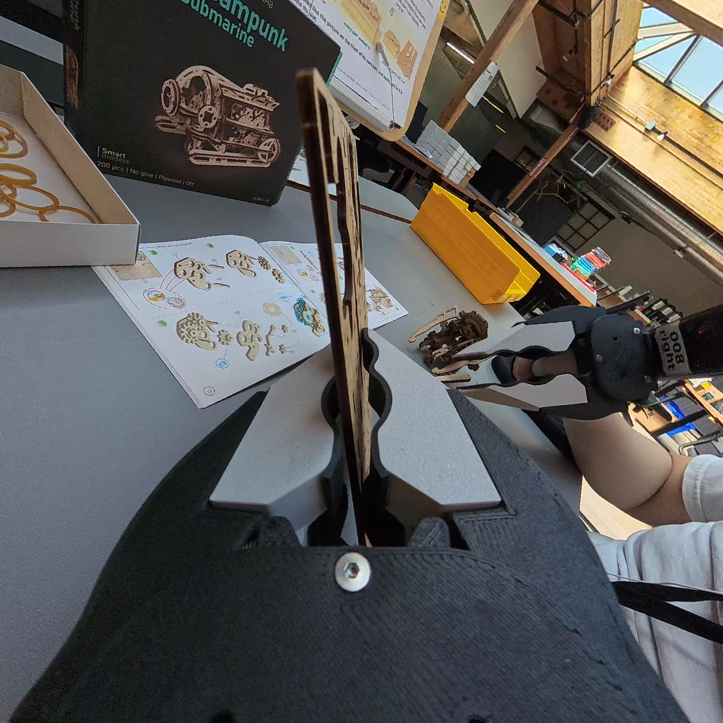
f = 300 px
Has the spot at pixel [404, 213] got more than 60 centimeters of space between it and the camera?
A: Yes
B: No
=> A
How far back from the lens is the spot at pixel [388, 142]?
A: 227.4 centimeters
B: 112.2 centimeters
C: 159.7 centimeters
D: 323.7 centimeters
=> A
How far is the spot at pixel [430, 714] from me, looking through this camera?
A: 7.9 centimeters
B: 3.7 centimeters
=> B
Which is farther away in this picture, the spot at pixel [426, 93] or the spot at pixel [51, 496]?
A: the spot at pixel [426, 93]
B: the spot at pixel [51, 496]
=> A
